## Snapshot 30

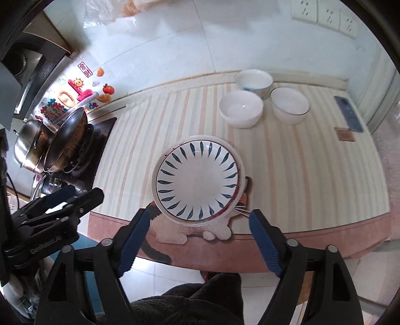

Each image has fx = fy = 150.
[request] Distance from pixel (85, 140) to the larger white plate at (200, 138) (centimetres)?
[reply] Approximately 45.8 cm.
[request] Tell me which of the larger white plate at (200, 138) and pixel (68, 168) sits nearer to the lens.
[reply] The larger white plate at (200, 138).
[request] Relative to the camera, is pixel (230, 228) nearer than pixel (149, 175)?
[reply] Yes.
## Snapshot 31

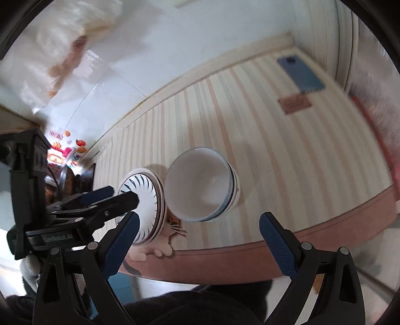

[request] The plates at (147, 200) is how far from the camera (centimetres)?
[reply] Approximately 37.2 cm.
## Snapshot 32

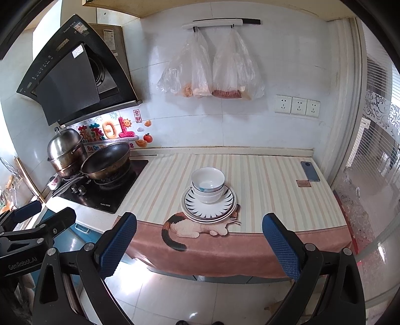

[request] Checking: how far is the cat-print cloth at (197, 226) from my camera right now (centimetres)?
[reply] Approximately 52.8 cm.
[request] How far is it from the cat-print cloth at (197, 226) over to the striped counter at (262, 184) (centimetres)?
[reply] Approximately 34.4 cm.
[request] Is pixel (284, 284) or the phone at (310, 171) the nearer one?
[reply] The phone at (310, 171).
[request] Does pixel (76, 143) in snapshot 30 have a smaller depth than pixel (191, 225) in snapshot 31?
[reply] No.
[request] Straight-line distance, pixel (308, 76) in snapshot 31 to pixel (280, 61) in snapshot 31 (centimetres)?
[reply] Approximately 10.7 cm.
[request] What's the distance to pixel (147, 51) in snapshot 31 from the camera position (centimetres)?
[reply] Approximately 33.4 cm.
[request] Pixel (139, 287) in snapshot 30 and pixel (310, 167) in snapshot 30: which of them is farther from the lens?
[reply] Pixel (139, 287) in snapshot 30.
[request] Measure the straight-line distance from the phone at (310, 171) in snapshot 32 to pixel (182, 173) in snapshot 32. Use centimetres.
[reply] Approximately 69.0 cm.
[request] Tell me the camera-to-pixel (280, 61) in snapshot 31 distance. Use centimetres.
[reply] Approximately 32.8 cm.
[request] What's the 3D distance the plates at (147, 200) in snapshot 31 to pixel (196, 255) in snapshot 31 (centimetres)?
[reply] Approximately 18.2 cm.
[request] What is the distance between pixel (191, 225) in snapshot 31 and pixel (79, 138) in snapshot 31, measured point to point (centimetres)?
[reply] Approximately 71.4 cm.
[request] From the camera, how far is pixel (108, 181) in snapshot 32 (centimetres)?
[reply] Approximately 68.8 cm.
